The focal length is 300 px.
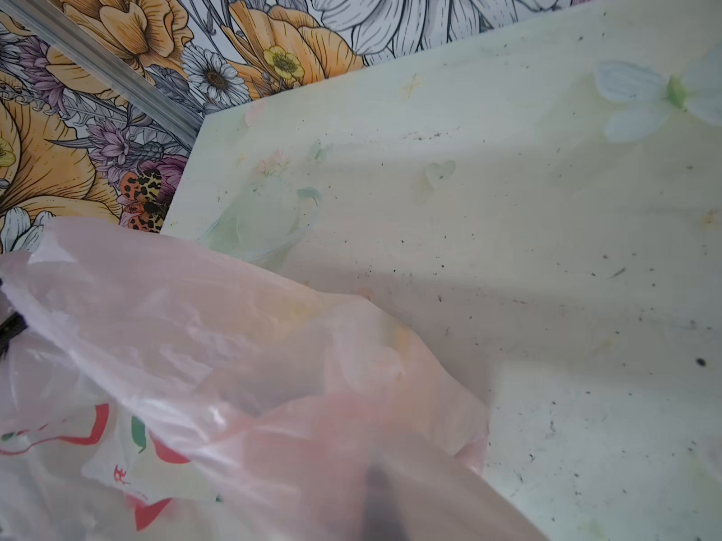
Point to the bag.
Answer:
(170, 350)

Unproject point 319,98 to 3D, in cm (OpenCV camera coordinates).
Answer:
(-6.7, -25.3, 49.3)

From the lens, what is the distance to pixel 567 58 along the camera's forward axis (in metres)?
0.303

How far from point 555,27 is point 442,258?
0.248 meters

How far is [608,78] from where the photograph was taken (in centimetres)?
27.8

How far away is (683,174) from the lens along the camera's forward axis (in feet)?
0.748

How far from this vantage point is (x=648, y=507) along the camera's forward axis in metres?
0.181

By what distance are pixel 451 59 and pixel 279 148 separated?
0.282 m

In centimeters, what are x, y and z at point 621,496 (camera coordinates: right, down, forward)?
(16.7, 13.5, 18.8)

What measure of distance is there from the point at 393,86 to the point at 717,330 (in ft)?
1.280

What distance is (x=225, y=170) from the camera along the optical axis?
0.577m

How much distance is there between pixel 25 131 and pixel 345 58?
1.826ft

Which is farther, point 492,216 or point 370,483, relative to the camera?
point 492,216

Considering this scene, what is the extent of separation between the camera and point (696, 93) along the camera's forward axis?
241 millimetres

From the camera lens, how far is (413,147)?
0.366m

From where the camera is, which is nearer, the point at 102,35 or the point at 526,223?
the point at 526,223

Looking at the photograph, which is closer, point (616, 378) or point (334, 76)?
point (616, 378)

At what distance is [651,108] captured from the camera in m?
0.253
